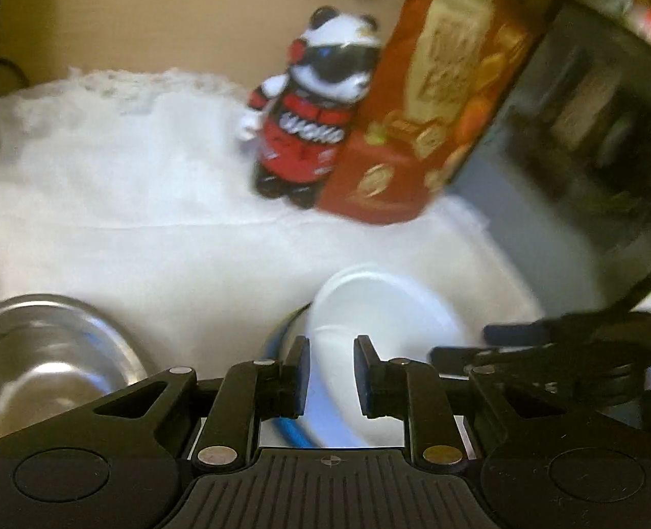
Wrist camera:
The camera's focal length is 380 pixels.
Question: how far is it pixel <567, 220> to pixel <261, 23>
Answer in millimeters.
Answer: 476 mm

Question: Compute the depth of pixel <37, 396> in camera coordinates. Answer in millimeters.
Answer: 221 mm

Question: I'd like the distance from the camera to pixel <86, 252>. Answer in millimeters.
Answer: 326 mm

Question: Is the separation between pixel <533, 238> and the camera under 340 mm?
Answer: no

Question: Please estimate how far pixel <218, 368> lies from pixel <533, 238>. Answer in millimeters.
Answer: 446 mm

Question: which is nearer, pixel <261, 23> or pixel <218, 368>
Answer: pixel <218, 368>

Question: Need to know the nearer one: pixel <567, 220> or pixel <122, 372>.
Answer: pixel <122, 372>

